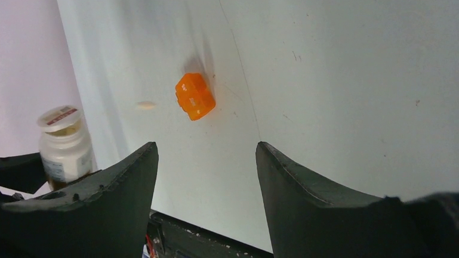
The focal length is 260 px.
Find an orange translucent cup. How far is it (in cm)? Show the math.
Position in the image: (196, 100)
Endpoints: (183, 77), (204, 115)
Span in pixels = √((204 - 183)² + (115 - 77)²) = 43 px
Actual span ≈ 5.8 cm
Distance = focal length × actual span / span in pixels = 260 × 5.8 / 43 = 35.1 cm
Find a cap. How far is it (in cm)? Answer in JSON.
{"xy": [62, 116], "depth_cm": 25.1}
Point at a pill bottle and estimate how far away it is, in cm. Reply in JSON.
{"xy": [65, 151], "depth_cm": 25.5}
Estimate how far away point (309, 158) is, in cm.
25.2
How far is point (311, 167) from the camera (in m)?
0.253
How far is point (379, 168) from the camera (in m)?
0.207
